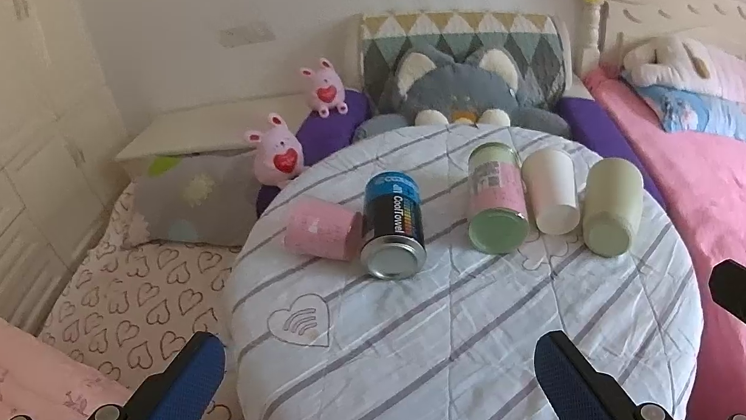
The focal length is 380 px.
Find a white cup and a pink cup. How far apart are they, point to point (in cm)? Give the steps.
White cup: at (548, 171), depth: about 39.5 cm
Pink cup: at (322, 228), depth: about 38.3 cm
Difference in the image plane: about 26.1 cm
Depth difference = 39.5 - 38.3 = 1.2 cm
Distance = sqrt(difference in the image plane^2 + depth difference^2) = sqrt(26.1^2 + 1.2^2) = 26.1 cm
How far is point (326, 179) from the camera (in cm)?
53.3
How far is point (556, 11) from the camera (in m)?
1.06
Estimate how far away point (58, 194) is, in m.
1.30
